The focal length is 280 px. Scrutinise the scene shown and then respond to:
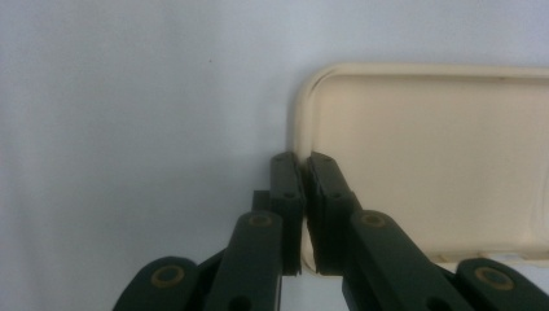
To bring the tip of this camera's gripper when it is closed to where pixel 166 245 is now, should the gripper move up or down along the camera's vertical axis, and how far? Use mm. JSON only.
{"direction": "down", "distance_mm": 29}

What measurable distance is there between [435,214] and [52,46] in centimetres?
14.6

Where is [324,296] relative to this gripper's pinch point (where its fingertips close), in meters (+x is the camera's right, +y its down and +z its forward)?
(0.013, 0.056, 0.013)

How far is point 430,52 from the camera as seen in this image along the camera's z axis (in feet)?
0.359

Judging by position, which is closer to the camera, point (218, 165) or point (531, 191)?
point (218, 165)

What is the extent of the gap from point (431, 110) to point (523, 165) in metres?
0.065

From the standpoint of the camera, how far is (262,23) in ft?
0.325

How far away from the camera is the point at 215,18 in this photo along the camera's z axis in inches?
3.81

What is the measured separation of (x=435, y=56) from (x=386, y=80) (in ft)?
0.097

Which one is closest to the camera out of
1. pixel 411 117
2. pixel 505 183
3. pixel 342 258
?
pixel 342 258

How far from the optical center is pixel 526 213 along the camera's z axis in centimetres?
12.9

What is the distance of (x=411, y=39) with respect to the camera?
0.352 feet

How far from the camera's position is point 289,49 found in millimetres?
102

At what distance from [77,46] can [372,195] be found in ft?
0.365

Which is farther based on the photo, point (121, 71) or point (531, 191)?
point (531, 191)

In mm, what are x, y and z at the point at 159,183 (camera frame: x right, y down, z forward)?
(-43, 11, 105)

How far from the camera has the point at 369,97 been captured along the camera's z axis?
90 mm

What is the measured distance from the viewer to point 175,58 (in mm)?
97

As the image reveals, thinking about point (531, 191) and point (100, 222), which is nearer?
point (100, 222)

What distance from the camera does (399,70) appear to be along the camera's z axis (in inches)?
4.18

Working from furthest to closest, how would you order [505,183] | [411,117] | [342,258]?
[505,183] → [411,117] → [342,258]

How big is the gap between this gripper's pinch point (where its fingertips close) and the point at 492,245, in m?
0.088

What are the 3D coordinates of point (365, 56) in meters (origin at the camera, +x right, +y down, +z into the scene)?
(0.035, -0.037, 0.106)

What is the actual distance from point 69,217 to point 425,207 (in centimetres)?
13.1

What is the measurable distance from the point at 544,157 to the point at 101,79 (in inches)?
7.21

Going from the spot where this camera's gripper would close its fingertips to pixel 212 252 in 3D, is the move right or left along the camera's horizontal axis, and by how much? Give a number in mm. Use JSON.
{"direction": "left", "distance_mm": 34}

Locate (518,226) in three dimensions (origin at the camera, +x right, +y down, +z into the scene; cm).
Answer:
(10.4, 3.0, 11.8)
